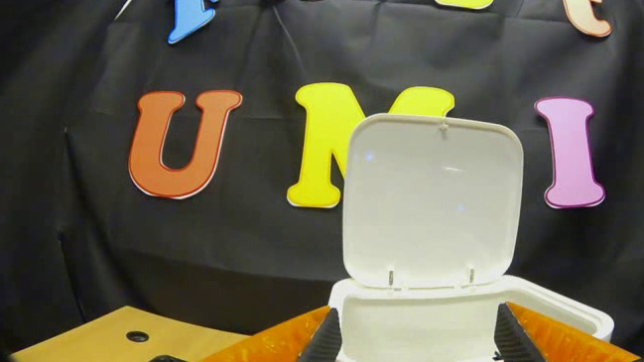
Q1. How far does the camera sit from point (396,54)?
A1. 67.7 cm

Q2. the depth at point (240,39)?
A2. 72.4 cm

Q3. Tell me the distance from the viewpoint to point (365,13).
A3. 70.4 cm

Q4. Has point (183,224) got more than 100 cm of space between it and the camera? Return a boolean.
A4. False

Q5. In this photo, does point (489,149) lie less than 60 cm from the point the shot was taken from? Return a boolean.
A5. True

